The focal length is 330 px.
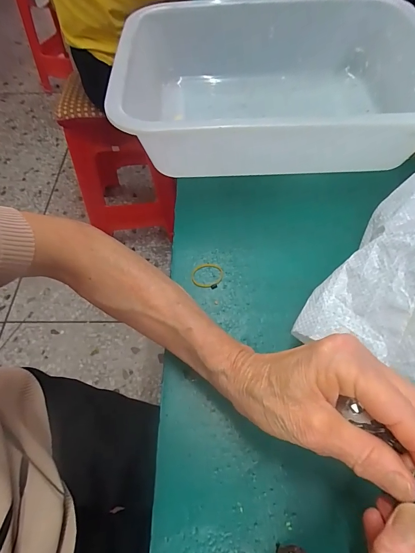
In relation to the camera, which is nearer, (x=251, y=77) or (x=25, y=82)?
(x=251, y=77)

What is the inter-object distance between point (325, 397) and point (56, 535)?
33.0cm

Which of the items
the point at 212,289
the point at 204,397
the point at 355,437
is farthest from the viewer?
the point at 212,289

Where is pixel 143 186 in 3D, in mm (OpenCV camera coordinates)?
(-313, -437, 1585)

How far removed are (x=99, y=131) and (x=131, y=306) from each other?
83.7cm

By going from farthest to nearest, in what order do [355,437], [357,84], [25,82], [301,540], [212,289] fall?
[25,82]
[357,84]
[212,289]
[301,540]
[355,437]

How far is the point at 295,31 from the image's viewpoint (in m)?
0.473

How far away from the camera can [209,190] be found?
0.391 m

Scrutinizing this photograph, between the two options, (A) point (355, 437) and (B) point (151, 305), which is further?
(B) point (151, 305)

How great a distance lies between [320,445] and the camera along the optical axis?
17.7cm

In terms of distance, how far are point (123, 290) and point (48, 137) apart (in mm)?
1891

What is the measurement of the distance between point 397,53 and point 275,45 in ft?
0.552

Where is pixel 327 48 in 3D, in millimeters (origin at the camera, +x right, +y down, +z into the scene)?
(178, -339, 485)

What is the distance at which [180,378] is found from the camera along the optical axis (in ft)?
0.888

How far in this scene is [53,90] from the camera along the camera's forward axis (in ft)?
6.976

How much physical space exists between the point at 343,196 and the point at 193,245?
0.620ft

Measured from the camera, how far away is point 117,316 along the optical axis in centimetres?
28.0

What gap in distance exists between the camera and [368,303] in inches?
9.56

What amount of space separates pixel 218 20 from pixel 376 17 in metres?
0.211

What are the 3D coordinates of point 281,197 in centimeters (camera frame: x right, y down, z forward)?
(8.3, -9.0, 37.0)

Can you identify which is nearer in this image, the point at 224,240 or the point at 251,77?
the point at 224,240

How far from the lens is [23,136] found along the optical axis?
1.813 meters

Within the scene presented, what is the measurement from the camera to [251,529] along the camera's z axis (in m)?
0.217
